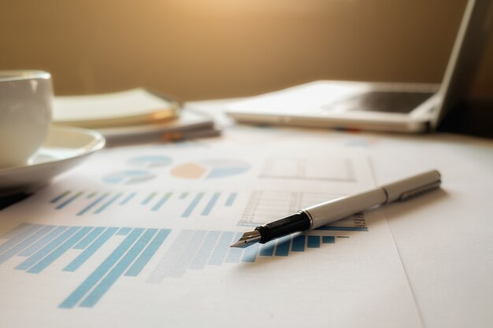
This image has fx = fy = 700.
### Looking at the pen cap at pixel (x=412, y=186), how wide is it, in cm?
1.3 cm

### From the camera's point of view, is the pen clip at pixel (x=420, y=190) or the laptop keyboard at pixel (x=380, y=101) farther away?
The laptop keyboard

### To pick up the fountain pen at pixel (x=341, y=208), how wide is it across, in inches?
0.5 in

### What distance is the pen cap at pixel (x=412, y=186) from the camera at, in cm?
50.0 cm

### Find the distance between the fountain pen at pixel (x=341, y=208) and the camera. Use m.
0.458 m

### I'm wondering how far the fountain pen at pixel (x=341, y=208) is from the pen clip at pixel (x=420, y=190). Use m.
0.081 m

